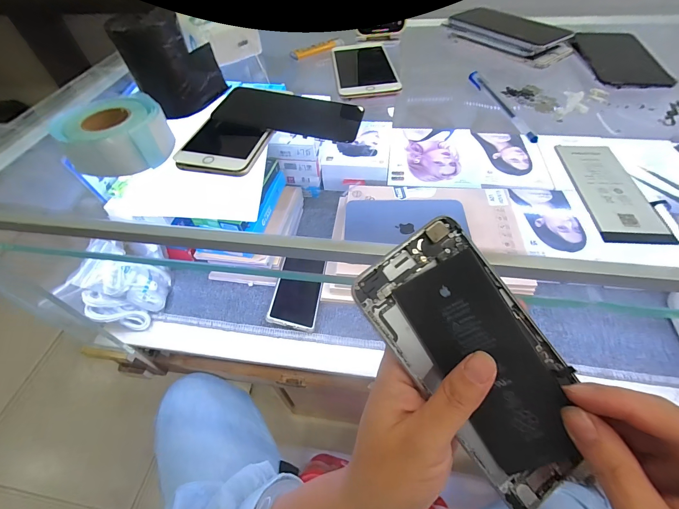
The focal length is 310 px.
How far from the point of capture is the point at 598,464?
146 mm

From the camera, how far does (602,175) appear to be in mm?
265

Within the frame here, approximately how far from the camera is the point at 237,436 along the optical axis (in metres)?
0.473

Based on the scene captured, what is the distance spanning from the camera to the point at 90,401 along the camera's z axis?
1.170m

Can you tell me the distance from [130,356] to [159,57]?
0.434 metres

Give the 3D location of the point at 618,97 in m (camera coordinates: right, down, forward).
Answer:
(0.307, -0.172, 0.345)

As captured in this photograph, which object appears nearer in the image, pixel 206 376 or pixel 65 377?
pixel 206 376

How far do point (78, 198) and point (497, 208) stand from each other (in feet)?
2.209

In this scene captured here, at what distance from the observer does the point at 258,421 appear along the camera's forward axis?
51.6 centimetres

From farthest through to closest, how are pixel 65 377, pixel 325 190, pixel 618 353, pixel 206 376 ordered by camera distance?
pixel 65 377 > pixel 325 190 > pixel 206 376 > pixel 618 353

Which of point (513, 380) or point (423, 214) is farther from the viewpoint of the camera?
point (423, 214)

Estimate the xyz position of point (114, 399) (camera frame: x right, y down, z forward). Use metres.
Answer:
(-0.856, 0.555, 1.198)

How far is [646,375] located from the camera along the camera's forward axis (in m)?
0.423

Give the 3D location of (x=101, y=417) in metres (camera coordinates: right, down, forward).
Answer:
(-0.910, 0.623, 1.201)

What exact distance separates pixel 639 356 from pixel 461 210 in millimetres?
317

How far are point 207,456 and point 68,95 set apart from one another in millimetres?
531

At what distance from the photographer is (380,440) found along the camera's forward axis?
16.2 cm

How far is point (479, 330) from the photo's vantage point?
16.8cm

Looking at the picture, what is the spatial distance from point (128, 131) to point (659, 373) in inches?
27.43

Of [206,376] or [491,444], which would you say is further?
[206,376]

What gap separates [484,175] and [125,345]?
69.9 centimetres

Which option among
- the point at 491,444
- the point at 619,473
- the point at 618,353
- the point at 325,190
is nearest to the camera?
the point at 619,473

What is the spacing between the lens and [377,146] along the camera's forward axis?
2.198 ft
